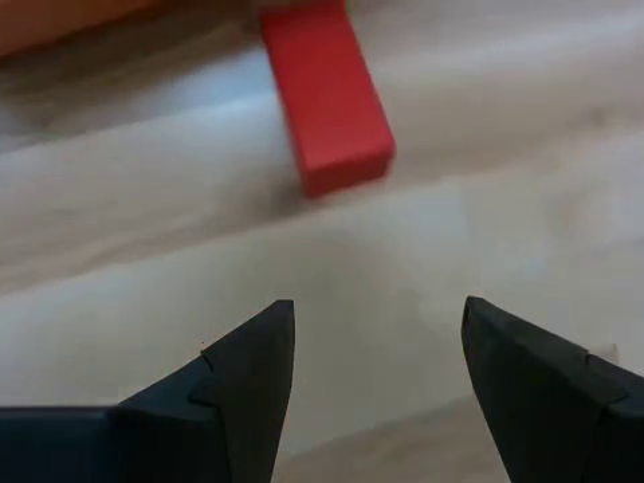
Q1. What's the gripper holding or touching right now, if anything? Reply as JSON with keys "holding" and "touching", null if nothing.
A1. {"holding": null, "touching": null}

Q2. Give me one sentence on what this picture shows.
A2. Two dark gripper fingers are over a light wood-grain surface, with a red rectangular block ahead of them and part of an orange object in the top-left corner.

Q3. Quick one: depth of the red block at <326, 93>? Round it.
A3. Roughly 14 centimeters

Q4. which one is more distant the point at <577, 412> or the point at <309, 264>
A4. The point at <309, 264>

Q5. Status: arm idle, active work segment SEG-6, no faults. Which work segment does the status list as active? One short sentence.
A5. The active work segment is SEG-6.

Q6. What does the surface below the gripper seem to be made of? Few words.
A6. Wood or wood-look laminate

